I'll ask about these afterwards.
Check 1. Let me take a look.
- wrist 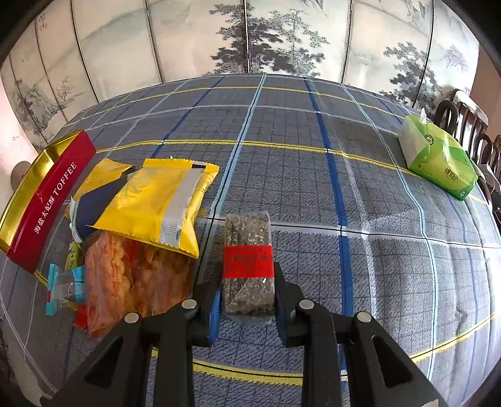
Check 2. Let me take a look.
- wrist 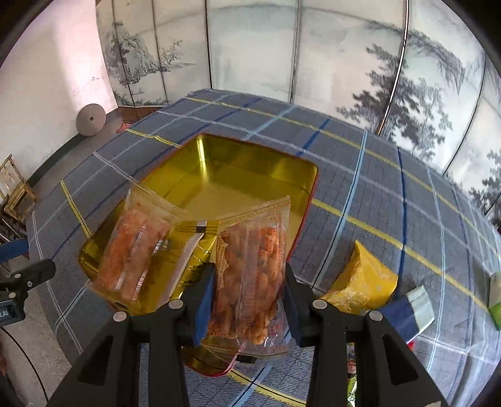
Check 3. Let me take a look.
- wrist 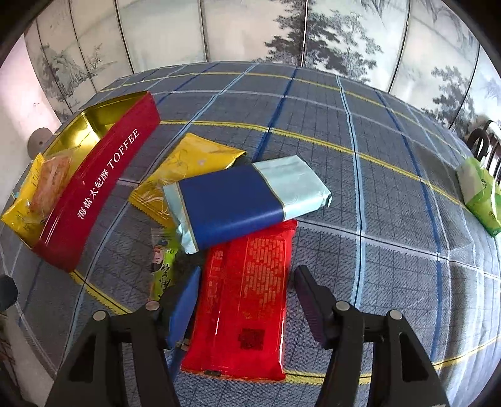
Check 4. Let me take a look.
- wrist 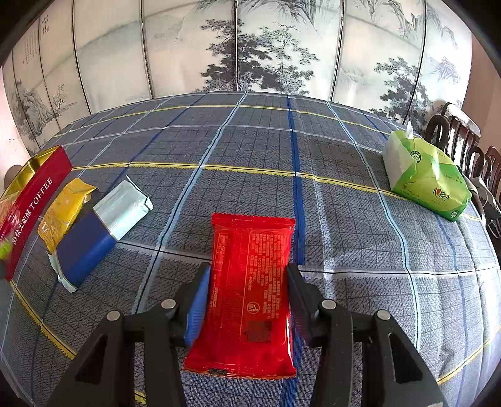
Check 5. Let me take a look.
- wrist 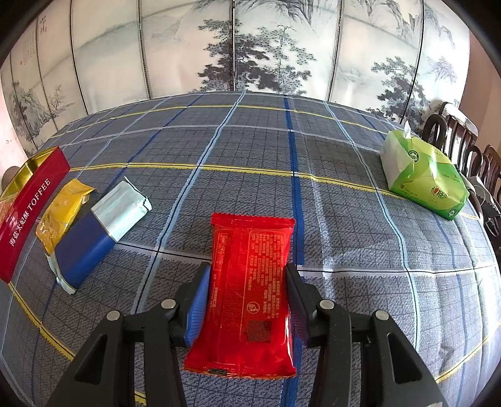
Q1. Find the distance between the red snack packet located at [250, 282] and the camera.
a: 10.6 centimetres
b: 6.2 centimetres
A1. a

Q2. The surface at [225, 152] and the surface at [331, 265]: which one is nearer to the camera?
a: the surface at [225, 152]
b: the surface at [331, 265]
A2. b

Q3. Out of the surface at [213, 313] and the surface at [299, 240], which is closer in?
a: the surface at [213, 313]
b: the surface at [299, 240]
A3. a

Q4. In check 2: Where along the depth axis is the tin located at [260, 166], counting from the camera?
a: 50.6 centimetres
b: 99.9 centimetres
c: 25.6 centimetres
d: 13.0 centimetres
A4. c

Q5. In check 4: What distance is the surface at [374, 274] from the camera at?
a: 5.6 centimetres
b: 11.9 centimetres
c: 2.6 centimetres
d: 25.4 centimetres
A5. b

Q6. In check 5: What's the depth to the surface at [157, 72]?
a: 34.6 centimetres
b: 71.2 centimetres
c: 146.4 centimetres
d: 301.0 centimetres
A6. b

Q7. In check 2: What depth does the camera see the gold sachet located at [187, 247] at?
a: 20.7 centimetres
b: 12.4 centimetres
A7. b

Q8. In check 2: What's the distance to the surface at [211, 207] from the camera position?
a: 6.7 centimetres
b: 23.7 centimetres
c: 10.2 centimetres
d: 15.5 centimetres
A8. b

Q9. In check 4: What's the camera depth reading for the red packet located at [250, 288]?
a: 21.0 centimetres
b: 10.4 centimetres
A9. b

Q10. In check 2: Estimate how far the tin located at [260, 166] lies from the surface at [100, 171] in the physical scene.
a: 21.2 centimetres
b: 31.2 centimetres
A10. b

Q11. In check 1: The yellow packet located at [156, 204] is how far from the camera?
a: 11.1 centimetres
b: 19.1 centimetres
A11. a

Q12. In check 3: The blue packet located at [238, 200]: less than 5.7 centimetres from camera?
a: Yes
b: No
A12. b

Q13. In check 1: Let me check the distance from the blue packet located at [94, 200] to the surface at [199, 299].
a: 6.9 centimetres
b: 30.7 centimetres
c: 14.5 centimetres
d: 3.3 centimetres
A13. c

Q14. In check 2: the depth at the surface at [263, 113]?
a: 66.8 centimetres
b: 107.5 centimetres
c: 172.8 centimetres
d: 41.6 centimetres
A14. d

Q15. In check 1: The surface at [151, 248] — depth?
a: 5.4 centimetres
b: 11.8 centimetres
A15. b

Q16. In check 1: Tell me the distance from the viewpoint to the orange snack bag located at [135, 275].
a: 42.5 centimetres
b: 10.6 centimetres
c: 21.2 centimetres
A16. b

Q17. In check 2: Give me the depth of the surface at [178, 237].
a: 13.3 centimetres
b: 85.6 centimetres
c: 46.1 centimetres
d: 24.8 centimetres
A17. a

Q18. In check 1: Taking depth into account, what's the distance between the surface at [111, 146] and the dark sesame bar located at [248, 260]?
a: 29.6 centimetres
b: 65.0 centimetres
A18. a

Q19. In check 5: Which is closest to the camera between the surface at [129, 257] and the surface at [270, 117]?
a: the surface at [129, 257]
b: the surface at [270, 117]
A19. a

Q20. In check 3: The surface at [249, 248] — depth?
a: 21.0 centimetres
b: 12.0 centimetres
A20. b

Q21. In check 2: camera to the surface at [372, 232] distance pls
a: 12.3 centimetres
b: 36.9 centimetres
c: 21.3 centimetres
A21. c

